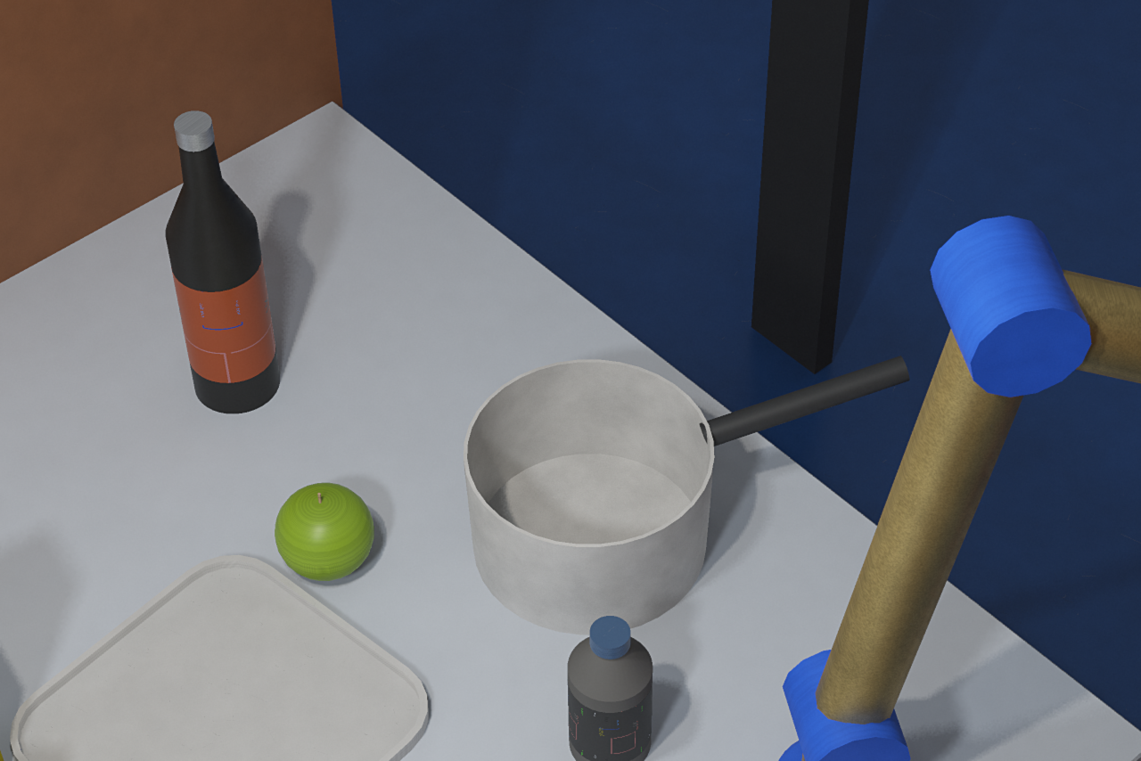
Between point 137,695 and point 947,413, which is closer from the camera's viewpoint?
point 947,413

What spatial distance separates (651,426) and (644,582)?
0.168m

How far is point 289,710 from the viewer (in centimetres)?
180.0

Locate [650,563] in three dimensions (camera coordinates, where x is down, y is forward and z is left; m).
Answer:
(0.143, 1.800, -0.062)

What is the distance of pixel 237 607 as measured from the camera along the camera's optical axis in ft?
6.135

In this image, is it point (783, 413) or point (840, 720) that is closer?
point (840, 720)

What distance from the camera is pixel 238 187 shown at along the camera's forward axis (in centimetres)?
222.4

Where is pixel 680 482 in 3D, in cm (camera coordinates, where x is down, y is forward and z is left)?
(8.6, 194.5, -9.3)

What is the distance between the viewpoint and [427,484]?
6.437ft

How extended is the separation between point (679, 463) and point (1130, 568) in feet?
4.152

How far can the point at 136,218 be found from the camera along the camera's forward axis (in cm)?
219.5

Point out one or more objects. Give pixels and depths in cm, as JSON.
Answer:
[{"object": "tray", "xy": [226, 682], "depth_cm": 181.9}, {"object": "pot", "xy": [608, 486], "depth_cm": 195.3}]

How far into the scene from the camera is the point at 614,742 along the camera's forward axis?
172.6 cm

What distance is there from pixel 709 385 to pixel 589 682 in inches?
62.10

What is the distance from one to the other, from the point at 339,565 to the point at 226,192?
0.318 metres

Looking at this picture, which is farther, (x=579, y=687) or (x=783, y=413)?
(x=783, y=413)

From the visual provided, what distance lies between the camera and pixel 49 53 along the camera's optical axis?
2.023 metres

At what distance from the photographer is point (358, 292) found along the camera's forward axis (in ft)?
6.964
